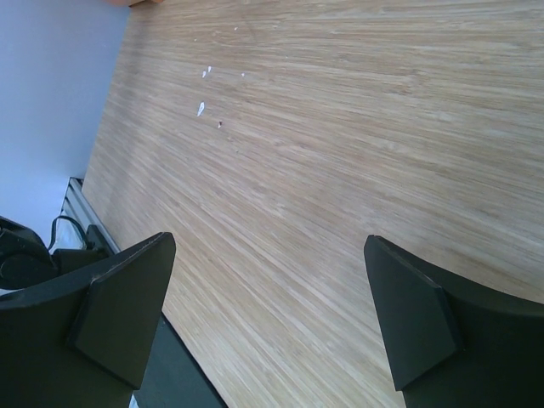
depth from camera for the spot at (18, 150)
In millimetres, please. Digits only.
626
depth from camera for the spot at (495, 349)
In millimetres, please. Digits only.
63
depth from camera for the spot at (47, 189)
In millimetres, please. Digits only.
680
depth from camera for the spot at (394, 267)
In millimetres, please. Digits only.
115
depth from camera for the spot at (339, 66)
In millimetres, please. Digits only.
241
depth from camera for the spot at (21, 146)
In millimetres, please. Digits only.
627
